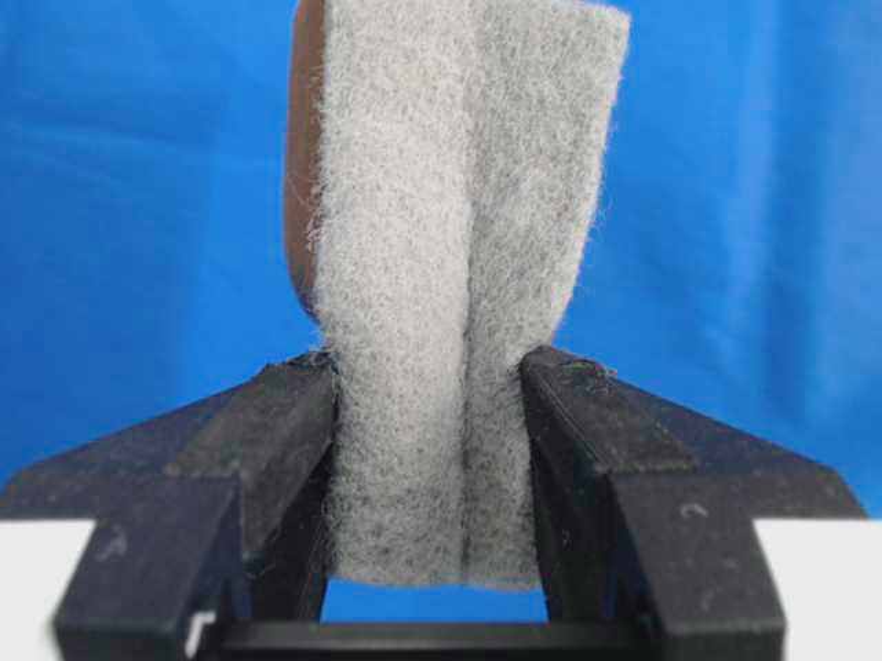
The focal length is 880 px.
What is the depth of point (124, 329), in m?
0.270
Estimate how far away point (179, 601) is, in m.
0.072
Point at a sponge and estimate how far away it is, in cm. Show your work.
Position in the image: (463, 109)
Opposite edges: (314, 280), (567, 298)
Apparent size = √((567 − 314)² + (298 − 280)²) = 254 px
Physical size ≈ 3.9 cm
Depth = focal length × physical size / apparent size = 880 × 3.9 / 254 = 13.5 cm
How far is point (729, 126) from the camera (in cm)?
29.1
